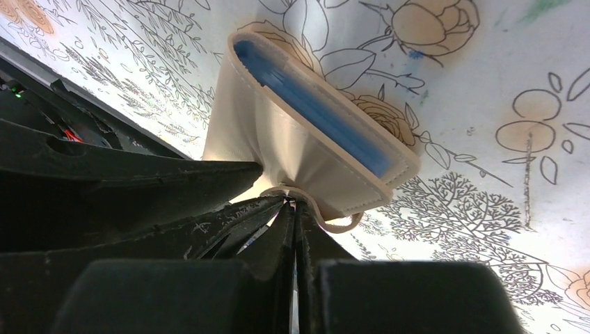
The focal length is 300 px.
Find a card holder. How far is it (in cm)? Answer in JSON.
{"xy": [287, 124], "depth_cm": 10.8}
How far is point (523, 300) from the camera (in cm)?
13.2
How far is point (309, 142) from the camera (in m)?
0.11
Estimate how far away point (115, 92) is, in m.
0.20
